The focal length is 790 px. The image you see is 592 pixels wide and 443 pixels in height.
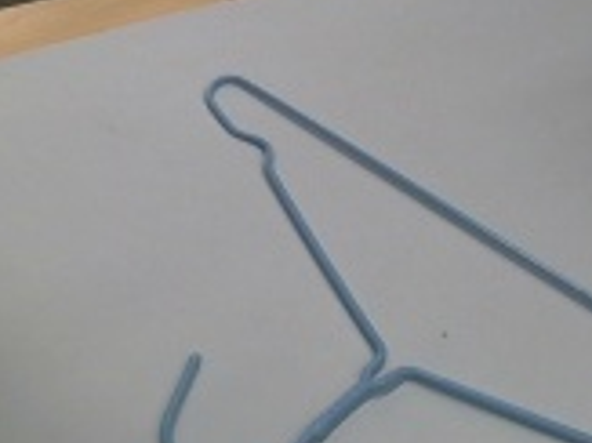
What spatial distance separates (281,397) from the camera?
1.011 feet

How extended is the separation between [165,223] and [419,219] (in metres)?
0.13

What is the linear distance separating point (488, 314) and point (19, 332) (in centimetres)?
20.0

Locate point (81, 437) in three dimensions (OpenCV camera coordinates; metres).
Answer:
(-0.077, 0.077, 0.279)

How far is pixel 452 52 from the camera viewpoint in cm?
54.2

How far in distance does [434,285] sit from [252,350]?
0.10 metres

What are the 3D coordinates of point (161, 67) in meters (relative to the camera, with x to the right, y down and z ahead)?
(-0.083, -0.095, 0.475)

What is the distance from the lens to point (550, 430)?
0.32 m

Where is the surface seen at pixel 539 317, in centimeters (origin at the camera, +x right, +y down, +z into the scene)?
(10.5, 4.1, 36.5)

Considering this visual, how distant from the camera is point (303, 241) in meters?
0.38

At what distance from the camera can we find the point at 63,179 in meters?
0.38

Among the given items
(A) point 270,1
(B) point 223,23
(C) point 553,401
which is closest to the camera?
(C) point 553,401

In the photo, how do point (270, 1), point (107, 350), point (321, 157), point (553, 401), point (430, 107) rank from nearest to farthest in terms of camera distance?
1. point (107, 350)
2. point (553, 401)
3. point (321, 157)
4. point (430, 107)
5. point (270, 1)

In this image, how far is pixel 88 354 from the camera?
0.31 metres

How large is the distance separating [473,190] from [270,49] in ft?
0.55

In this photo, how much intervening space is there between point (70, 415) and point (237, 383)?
0.07m

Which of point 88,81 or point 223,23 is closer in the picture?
point 88,81

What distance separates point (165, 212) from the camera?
1.231 feet

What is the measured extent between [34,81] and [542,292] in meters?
0.29

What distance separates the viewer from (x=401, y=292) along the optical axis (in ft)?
1.19

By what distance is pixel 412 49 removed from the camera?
53.8 centimetres

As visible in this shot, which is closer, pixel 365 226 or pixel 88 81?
pixel 365 226
